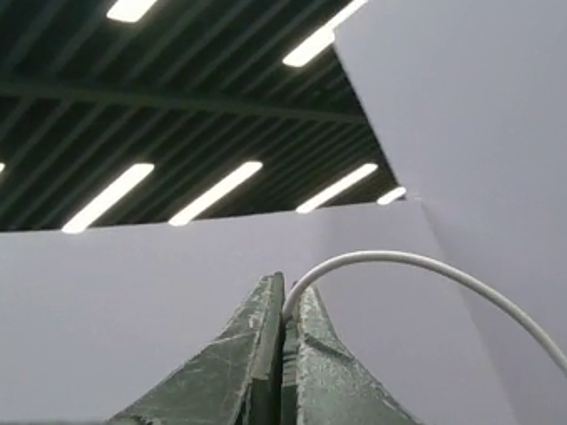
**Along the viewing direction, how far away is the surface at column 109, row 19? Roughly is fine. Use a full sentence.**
In camera coordinates, the surface at column 109, row 19 has a depth of 246 cm.

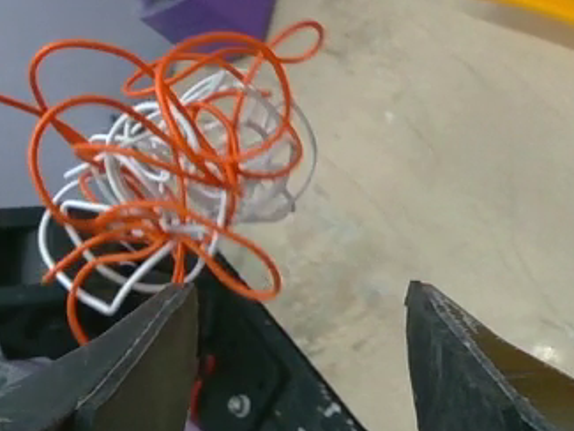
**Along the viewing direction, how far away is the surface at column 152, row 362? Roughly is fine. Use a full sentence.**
In camera coordinates, the surface at column 152, row 362 has a depth of 11 cm.

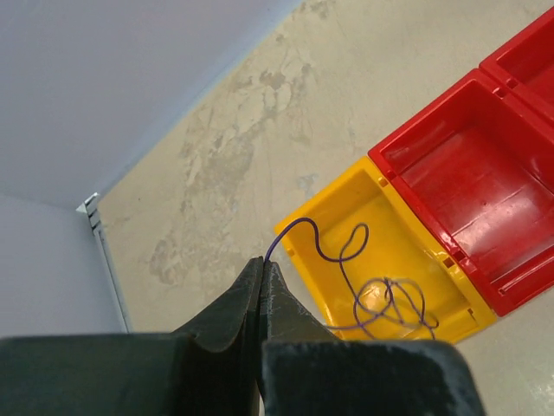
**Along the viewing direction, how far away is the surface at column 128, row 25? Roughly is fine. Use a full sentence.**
In camera coordinates, the surface at column 128, row 25 has a depth of 46 cm.

